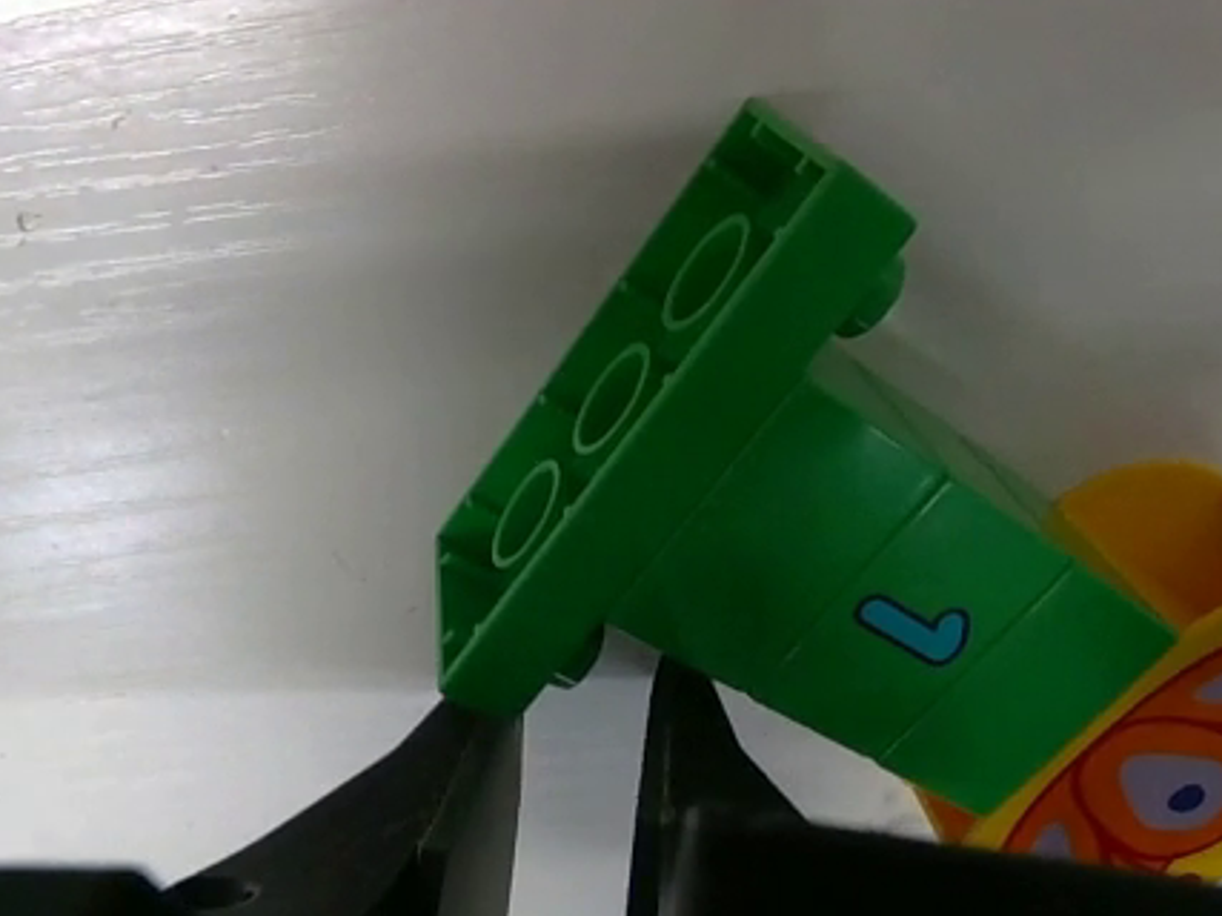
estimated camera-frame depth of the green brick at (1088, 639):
12.2 cm
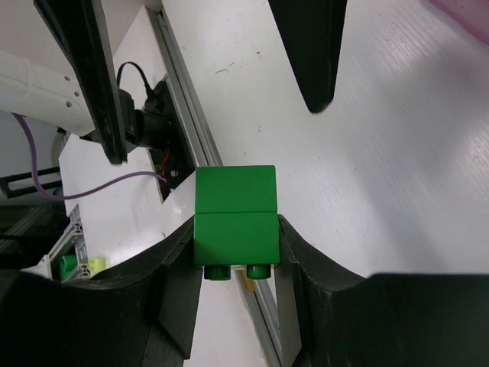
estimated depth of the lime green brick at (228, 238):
10.8 cm
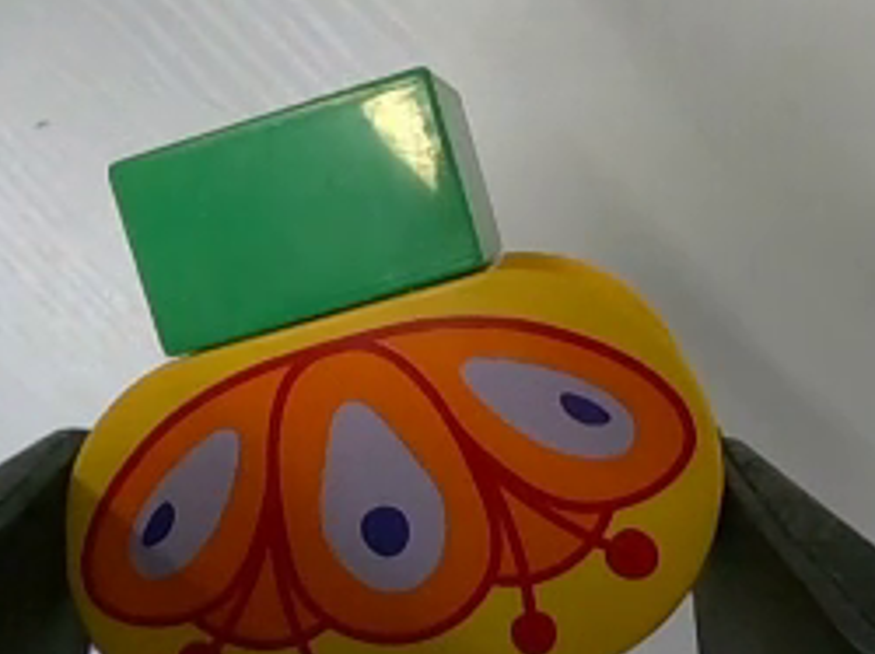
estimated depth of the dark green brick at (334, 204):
12.4 cm
